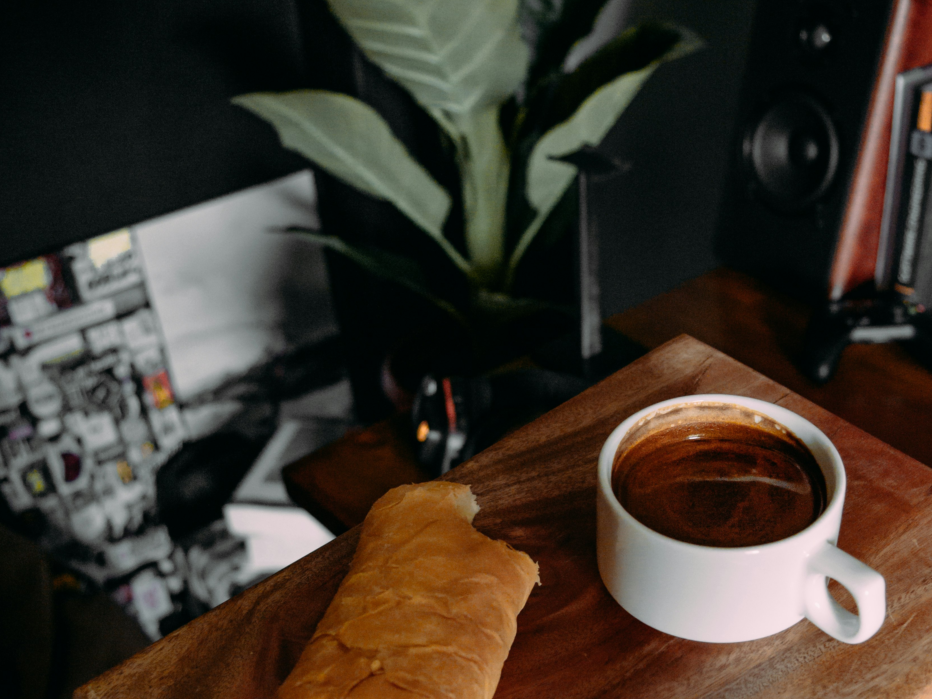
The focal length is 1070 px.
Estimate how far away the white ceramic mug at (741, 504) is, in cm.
60.8
